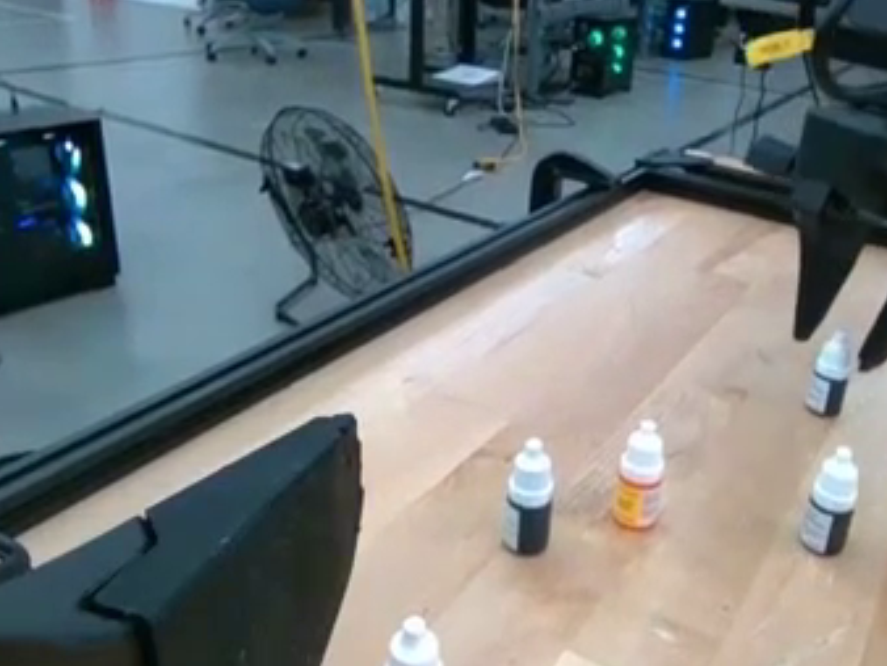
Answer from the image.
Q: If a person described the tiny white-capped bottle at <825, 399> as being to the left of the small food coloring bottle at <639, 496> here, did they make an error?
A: yes
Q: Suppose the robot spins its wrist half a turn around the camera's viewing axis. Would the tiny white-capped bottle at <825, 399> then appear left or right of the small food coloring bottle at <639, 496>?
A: left
